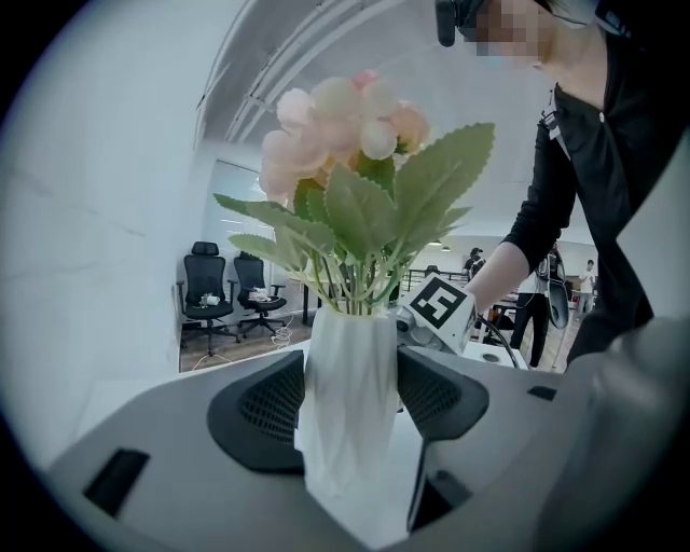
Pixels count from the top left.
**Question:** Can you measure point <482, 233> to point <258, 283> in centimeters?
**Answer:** 631 cm.

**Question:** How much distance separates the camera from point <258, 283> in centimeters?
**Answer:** 221 cm.

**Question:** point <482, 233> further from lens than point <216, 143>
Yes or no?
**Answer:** Yes.

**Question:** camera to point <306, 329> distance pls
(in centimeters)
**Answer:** 240 cm.

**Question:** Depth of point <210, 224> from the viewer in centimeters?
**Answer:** 179 cm.

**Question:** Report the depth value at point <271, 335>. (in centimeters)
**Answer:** 199 cm.

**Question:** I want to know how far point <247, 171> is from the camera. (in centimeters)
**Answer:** 204 cm.

